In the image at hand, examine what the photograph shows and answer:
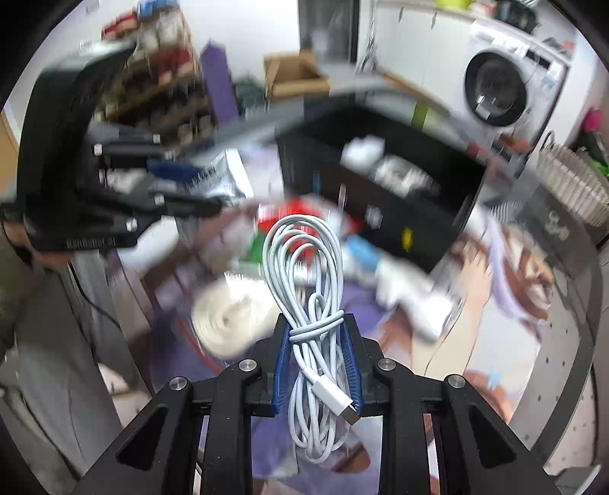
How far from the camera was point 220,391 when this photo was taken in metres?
0.07

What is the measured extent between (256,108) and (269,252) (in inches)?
51.64

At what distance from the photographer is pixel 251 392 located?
2.79 inches

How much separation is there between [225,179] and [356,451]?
0.765 feet

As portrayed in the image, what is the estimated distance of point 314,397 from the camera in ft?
0.30

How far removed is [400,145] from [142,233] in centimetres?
26.5

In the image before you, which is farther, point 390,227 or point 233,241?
point 233,241

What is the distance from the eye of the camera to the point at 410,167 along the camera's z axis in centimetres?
24.2

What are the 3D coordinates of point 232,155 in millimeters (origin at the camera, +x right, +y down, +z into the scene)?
(-68, -89, 169)

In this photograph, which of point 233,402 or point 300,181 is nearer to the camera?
point 233,402

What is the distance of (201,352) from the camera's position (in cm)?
16.8

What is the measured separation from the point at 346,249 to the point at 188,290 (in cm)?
14.9

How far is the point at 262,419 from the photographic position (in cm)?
14.5

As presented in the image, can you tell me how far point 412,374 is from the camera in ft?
0.24

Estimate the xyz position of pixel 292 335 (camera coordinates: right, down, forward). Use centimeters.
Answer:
(-1.1, 3.2, 10.3)

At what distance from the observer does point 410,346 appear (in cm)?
16.9

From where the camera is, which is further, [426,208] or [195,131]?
[195,131]
